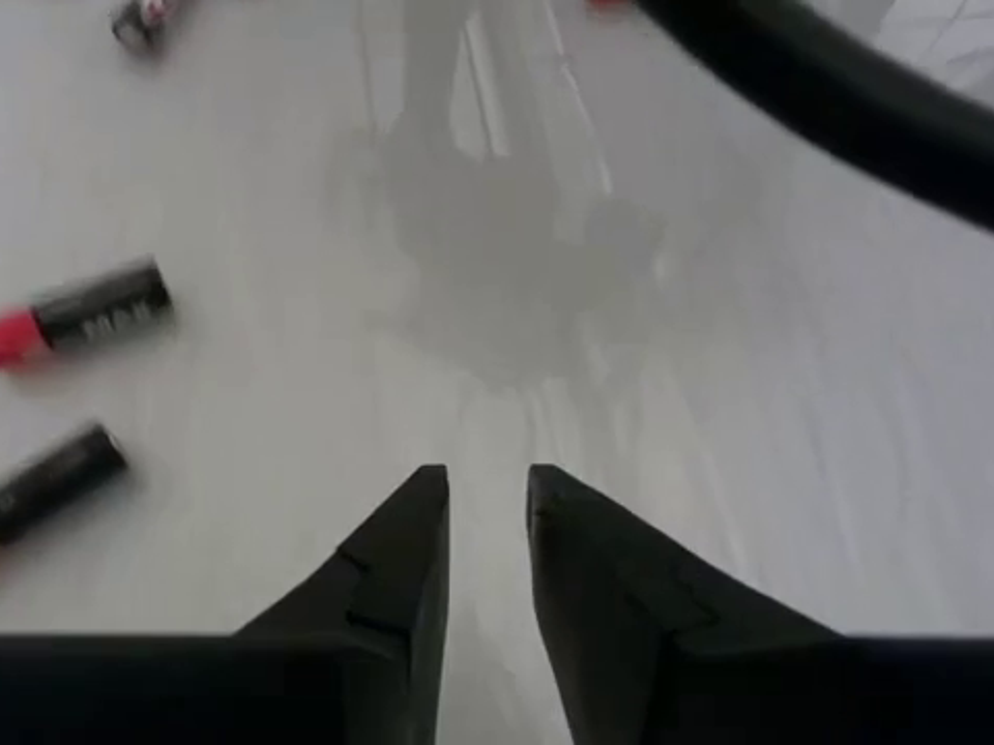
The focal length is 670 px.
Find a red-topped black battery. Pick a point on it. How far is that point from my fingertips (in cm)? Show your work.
Where the fingertips would meet: at (482, 495), depth ≈ 11.0 cm
Red-topped black battery: at (119, 301), depth ≈ 18.2 cm
Ahead = object depth − fingertip depth = 18.2 − 11.0 = 7.2 cm
Right of the fingertips ≈ -9.2 cm
Down from the fingertips ≈ -4.0 cm
Straight-line distance = √(ahead² + right² + down²) = √(7.2² + (-9.2)² + (-4.0)²) = 12.3 cm
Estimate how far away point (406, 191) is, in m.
0.22
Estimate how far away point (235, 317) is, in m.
0.19
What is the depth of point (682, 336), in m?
0.19
